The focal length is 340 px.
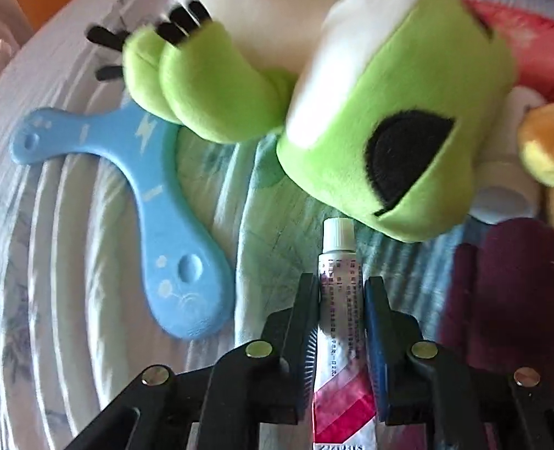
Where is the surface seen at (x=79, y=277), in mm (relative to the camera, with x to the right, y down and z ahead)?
(-128, 35, 188)

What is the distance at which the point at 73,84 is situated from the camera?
27.4 centimetres

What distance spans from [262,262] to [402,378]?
4.36 inches

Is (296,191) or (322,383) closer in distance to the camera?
(322,383)

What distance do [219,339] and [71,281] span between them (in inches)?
4.29

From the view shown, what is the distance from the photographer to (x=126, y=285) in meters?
0.181

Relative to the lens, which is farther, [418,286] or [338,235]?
[418,286]

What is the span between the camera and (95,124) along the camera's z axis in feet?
0.765

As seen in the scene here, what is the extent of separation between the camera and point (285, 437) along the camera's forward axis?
14.1 cm

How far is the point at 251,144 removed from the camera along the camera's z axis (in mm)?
203

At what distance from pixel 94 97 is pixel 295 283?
9.71 inches

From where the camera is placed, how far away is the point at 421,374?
0.068m

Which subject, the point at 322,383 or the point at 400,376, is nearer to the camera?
the point at 400,376

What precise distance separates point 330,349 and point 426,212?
0.063m

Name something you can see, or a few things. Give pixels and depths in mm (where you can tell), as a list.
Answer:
- green plush frog (384,114)
- ointment tube (342,322): 108 mm
- dark maroon cloth (521,311)
- blue boomerang (147,202): 194 mm

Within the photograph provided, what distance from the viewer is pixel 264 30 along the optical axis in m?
0.147

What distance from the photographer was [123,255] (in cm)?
18.8

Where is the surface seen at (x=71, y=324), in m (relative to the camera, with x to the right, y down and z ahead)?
(-0.132, 0.064, 0.178)
